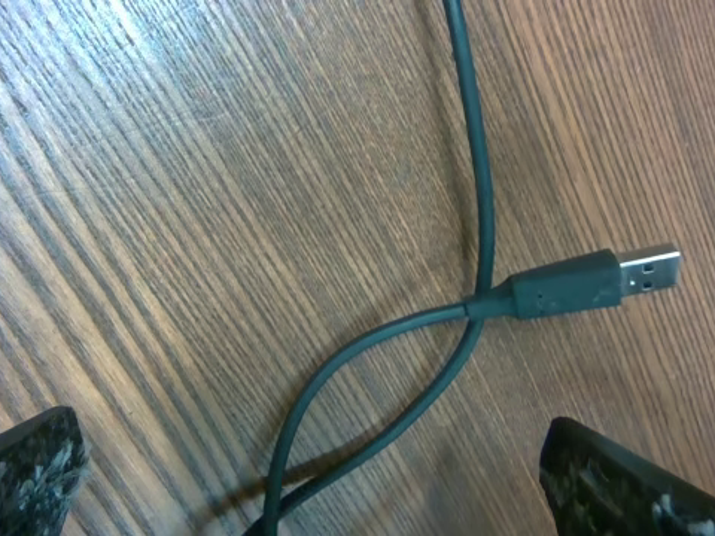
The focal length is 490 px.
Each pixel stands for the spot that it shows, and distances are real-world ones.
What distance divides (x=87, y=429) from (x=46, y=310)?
32 mm

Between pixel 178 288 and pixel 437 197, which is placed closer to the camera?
pixel 178 288

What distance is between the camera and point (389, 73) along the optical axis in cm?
13.1

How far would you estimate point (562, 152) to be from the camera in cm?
15.3

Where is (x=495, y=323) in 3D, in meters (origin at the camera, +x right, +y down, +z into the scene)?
(0.042, 0.017, 0.152)

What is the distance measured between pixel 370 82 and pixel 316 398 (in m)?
0.09

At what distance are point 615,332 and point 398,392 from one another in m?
0.08

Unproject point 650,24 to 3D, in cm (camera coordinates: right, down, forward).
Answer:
(9.2, -7.7, 15.8)

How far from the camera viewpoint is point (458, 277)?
0.14 meters

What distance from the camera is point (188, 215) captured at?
0.12 meters

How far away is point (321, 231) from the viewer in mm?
130

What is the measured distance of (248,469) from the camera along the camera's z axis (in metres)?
0.13

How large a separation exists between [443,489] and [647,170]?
4.81 inches

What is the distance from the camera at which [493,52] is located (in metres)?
0.14

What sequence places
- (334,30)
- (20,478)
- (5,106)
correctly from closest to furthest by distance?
(20,478) < (5,106) < (334,30)

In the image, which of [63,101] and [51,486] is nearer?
[51,486]

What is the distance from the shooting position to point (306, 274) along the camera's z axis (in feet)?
0.43
